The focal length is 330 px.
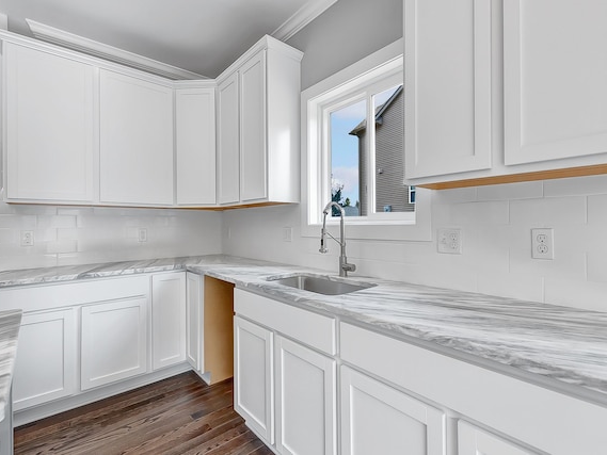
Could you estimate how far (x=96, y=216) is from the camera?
2.69 meters

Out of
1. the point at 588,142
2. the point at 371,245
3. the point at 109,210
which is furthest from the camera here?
the point at 109,210

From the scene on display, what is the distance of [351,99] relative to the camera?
83.6 inches

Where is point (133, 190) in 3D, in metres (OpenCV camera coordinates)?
(-1.31, -0.29, 2.57)

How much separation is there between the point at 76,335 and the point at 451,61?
2517 millimetres

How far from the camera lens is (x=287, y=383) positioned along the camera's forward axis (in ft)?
4.93

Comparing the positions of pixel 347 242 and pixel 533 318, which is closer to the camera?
pixel 533 318

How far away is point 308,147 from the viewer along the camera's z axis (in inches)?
89.9

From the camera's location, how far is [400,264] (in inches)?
67.1

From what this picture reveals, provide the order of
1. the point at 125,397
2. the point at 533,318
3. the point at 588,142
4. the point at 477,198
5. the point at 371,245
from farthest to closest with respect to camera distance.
1. the point at 125,397
2. the point at 371,245
3. the point at 477,198
4. the point at 533,318
5. the point at 588,142

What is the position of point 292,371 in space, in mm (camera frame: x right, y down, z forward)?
(-46, 644, 1467)

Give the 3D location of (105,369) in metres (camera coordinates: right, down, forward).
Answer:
(-1.32, 0.94, 2.20)

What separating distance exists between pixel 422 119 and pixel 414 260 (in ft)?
2.31

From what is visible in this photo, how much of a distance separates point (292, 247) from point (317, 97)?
1071mm

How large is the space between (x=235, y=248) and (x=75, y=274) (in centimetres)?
134

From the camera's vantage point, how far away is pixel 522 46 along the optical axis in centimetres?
98

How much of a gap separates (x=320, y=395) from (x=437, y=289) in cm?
70

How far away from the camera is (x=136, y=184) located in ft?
8.44

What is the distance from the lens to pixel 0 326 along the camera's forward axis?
1002mm

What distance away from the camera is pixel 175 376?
257 centimetres

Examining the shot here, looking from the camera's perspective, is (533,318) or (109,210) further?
(109,210)

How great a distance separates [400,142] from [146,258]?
2354 millimetres

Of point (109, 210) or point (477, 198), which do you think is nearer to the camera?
point (477, 198)
